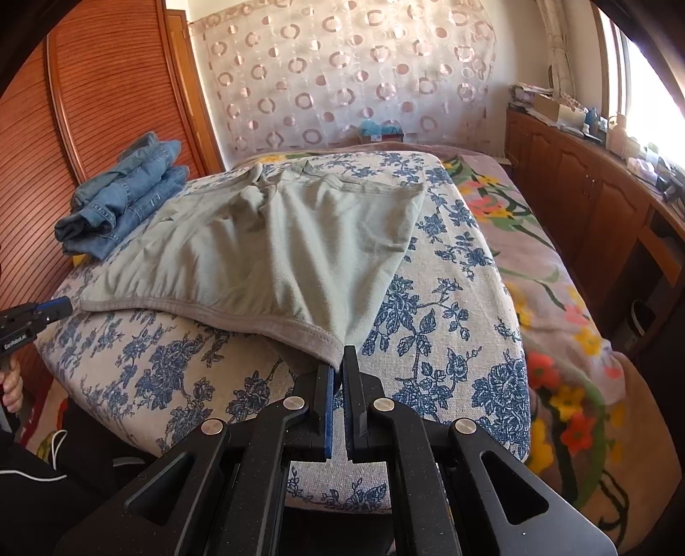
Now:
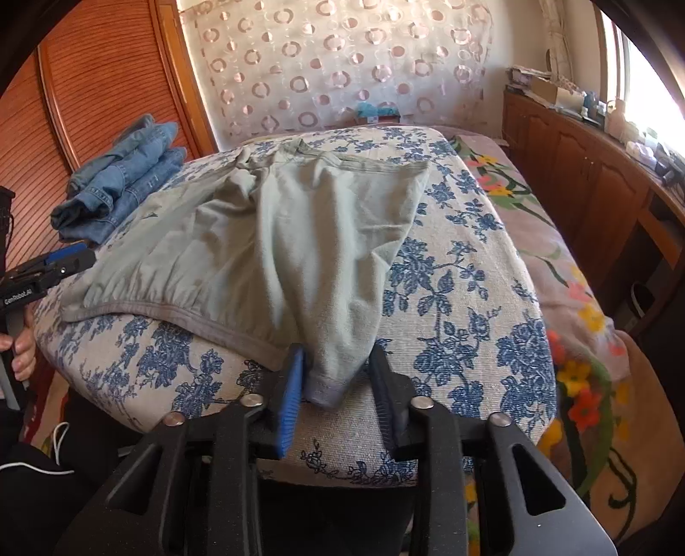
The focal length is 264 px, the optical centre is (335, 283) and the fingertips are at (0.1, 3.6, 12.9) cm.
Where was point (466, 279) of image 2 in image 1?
[448, 319]
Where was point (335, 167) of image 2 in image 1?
[337, 190]
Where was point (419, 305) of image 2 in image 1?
[399, 345]
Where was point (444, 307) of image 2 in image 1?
[424, 347]
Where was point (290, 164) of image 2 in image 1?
[296, 183]
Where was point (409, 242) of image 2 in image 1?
[396, 279]
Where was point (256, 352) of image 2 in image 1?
[245, 384]
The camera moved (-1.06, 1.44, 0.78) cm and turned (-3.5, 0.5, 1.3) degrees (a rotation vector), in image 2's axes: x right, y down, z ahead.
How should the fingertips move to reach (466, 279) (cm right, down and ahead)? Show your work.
Match in image 1: (448, 319)
Lens distortion: too large to triangulate
Depth ~ 15.5 cm
Right of the camera ~ 8.4 cm
Down from the camera ~ -0.2 cm
From the fingertips = (right, down, depth) - fingertips = (8.4, -0.2, 15.5) - (0.1, 3.6, 12.9) = (8.3, -3.8, 2.6) cm
Between the fingers? no
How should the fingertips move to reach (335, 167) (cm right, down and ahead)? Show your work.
Match in image 1: (337, 190)
Lens distortion: too large to triangulate
Depth ~ 27.9 cm
Right of the camera ~ 0.1 cm
Down from the camera ~ -13.1 cm
From the fingertips = (right, down, depth) - fingertips = (0.1, -13.1, 27.9) - (0.1, 3.6, 12.9) = (0.0, -16.7, 15.0) cm
Between the fingers? no
